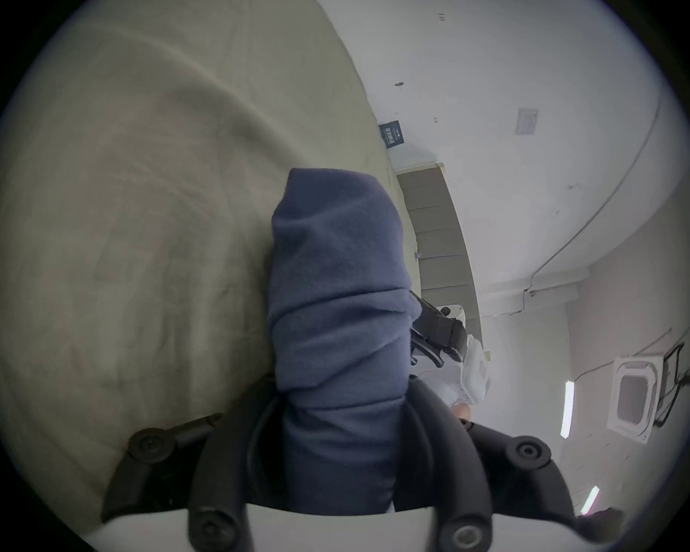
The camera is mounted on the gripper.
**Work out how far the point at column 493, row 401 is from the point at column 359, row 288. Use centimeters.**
539.0 cm.

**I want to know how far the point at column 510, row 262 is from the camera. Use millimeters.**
2934 mm.

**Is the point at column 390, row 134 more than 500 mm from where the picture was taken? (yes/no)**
Yes.

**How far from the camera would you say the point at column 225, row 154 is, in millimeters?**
72 mm.

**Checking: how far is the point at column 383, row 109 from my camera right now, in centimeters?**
89.4 cm.

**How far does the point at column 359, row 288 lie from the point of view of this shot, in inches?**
3.0 in.

